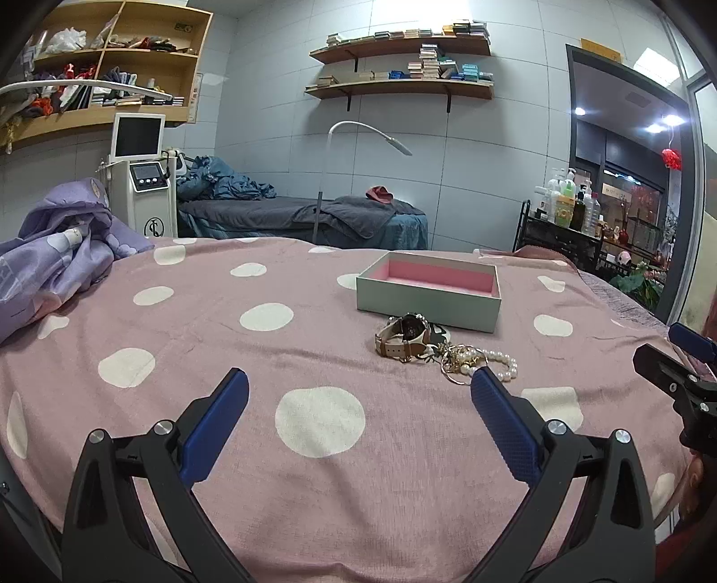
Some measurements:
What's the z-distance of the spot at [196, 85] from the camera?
188.7 centimetres.
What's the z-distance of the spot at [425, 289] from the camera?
34.8 centimetres.
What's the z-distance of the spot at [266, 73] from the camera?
182.2 centimetres.
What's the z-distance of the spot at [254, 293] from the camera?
40.2 centimetres.
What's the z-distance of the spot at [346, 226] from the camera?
104.4 centimetres.
